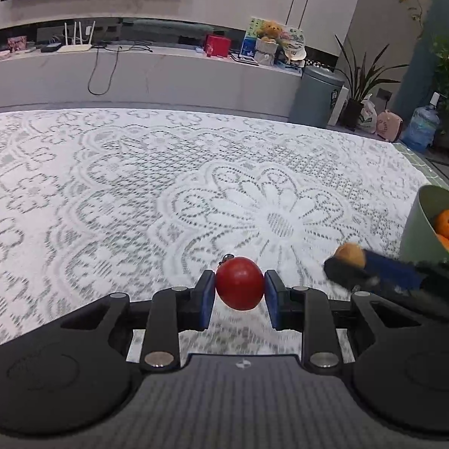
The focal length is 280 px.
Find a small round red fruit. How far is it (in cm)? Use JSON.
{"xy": [239, 284], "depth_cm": 14.1}
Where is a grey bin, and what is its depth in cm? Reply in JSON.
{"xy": [316, 94], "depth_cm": 150.4}
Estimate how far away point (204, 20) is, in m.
1.470
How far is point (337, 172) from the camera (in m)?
0.430
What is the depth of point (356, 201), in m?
0.375
